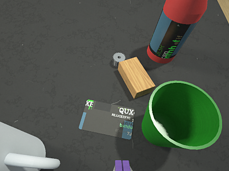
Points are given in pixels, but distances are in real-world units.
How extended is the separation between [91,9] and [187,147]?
0.381 meters

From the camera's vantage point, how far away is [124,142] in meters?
0.210

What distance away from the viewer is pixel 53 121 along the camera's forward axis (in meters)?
0.218

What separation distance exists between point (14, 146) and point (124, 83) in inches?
7.63

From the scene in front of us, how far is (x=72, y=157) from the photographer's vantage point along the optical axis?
0.632 ft

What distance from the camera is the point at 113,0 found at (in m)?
0.409

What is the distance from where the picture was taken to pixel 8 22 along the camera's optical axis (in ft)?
1.088

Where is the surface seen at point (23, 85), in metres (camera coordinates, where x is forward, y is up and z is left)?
(0.248, 0.000, 0.168)

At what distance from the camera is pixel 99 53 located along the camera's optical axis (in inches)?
11.94

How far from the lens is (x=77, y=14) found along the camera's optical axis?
1.195ft

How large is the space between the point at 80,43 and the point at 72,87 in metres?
0.114

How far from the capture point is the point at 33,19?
342mm

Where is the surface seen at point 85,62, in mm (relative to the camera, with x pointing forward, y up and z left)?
(288, 48, 60)
